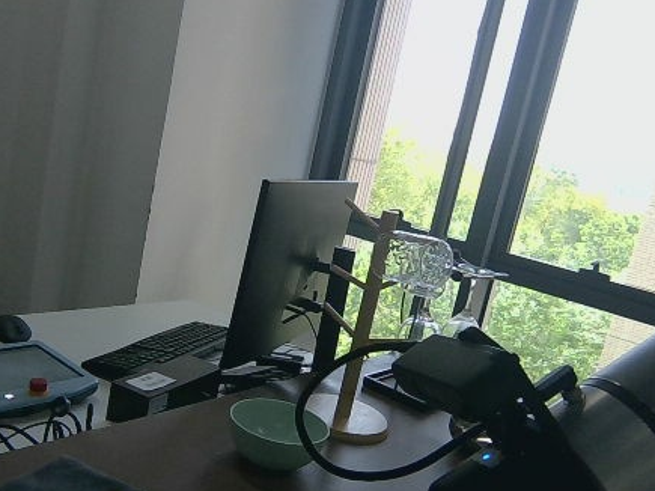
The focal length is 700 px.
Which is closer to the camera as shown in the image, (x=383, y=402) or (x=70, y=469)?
(x=70, y=469)

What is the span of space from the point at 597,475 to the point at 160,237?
239.4 cm

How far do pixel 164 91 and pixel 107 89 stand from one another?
27.4 cm

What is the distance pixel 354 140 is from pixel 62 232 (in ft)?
4.65

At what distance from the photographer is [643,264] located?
2.69 metres

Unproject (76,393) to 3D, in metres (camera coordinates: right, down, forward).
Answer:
(-0.427, 0.251, 1.155)

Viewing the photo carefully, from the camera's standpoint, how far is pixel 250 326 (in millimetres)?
1154

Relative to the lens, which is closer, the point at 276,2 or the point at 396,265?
the point at 396,265

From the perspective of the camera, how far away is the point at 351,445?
1.02 metres

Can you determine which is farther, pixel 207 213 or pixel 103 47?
pixel 207 213

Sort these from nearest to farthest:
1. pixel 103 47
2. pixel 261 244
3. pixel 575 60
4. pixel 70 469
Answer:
pixel 70 469
pixel 261 244
pixel 103 47
pixel 575 60

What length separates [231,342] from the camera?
110.9 cm

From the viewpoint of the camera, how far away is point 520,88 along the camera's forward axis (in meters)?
2.85

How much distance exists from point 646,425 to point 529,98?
2652mm

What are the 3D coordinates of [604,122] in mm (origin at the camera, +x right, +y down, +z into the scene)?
(1043, -460, 2743)

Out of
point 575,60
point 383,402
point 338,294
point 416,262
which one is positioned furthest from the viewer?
point 575,60

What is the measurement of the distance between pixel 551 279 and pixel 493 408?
2.64 metres

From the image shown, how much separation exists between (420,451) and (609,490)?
0.74 m

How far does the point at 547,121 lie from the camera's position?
284.2 cm

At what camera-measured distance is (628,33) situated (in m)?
2.70

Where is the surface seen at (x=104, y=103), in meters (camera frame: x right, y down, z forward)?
(-0.832, -0.531, 2.604)

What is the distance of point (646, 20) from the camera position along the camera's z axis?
267.1 centimetres

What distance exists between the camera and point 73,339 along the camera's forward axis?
57.61 inches
